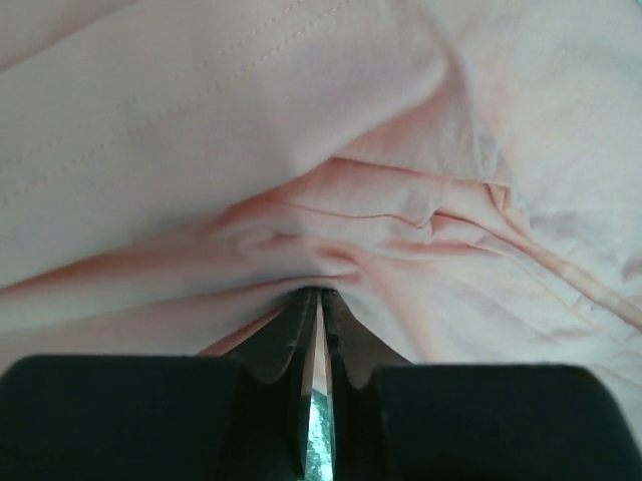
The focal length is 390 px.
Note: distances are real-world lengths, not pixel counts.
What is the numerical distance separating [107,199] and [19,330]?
0.182 feet

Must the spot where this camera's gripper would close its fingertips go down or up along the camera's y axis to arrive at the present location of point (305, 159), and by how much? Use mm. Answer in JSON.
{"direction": "up", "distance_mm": 47}

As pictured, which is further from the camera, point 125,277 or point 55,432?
point 125,277

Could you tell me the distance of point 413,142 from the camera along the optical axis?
13.8cm

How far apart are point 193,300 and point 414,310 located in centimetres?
8.9

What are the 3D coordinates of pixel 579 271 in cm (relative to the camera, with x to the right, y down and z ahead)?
(12.3, 1.3, 18.5)

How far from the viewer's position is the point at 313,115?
0.125 m

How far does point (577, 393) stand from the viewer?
32 millimetres

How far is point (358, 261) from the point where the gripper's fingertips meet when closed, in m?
0.020

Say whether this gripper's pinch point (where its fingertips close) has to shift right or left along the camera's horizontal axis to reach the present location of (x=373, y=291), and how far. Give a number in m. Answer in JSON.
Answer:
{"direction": "right", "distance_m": 0.022}

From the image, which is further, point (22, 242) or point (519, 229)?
point (519, 229)

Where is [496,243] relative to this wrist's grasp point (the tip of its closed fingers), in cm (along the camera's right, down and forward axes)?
(7.5, -2.0, 1.4)

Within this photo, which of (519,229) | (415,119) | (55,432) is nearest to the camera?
(55,432)

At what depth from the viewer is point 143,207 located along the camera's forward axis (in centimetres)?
12.3

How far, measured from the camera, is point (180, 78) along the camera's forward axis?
11.6 centimetres

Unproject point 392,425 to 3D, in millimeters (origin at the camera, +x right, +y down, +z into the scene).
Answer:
(7, 17, 37)

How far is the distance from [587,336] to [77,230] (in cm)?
23.7

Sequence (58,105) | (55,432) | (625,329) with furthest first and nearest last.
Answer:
(625,329), (58,105), (55,432)

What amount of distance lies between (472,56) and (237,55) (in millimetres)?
82

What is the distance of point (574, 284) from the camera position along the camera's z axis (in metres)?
0.189

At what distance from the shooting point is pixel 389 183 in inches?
5.50

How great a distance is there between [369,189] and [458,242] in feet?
0.155

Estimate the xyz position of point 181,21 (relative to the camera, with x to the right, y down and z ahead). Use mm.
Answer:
(-41, -65, 112)

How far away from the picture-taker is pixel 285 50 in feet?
0.387

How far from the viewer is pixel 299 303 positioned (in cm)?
12.4

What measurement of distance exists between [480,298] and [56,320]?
6.67 inches
